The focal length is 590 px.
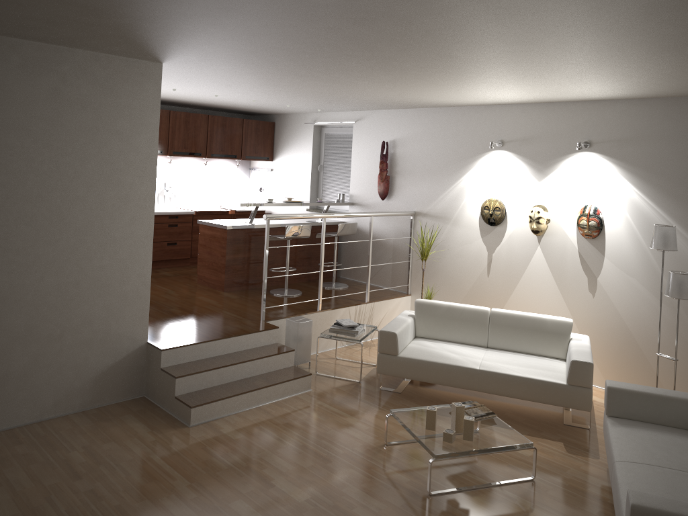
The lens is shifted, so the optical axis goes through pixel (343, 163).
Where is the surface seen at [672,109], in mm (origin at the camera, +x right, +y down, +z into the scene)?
(2985, -496, 5339)

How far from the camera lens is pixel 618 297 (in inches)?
221

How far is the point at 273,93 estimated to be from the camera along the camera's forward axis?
670 cm

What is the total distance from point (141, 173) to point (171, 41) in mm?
1356

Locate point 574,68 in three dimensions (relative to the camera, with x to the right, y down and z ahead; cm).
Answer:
(165, -68, 423)

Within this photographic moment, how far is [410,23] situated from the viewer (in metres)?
3.18

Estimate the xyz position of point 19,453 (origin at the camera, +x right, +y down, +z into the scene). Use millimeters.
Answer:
(-2150, 1919, 3894)

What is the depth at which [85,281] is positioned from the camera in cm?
458

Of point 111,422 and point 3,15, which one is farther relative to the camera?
point 111,422

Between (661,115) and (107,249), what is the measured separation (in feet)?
16.3

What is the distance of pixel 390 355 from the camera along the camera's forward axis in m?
5.20

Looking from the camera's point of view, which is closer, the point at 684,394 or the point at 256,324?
the point at 684,394

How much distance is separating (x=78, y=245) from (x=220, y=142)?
4.41 m

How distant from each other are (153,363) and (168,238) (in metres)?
3.59

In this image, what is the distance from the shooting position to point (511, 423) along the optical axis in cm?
478

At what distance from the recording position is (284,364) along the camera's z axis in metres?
5.36

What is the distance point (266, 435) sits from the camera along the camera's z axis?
4.34 metres

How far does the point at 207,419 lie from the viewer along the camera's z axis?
452 centimetres

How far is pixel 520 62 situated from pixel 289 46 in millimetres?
1601

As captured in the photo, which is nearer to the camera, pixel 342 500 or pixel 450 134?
pixel 342 500

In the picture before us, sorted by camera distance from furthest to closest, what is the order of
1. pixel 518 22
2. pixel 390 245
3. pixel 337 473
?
pixel 390 245 > pixel 337 473 > pixel 518 22

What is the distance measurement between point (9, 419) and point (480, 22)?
421 centimetres

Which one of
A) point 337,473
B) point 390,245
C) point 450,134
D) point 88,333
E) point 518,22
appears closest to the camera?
point 518,22
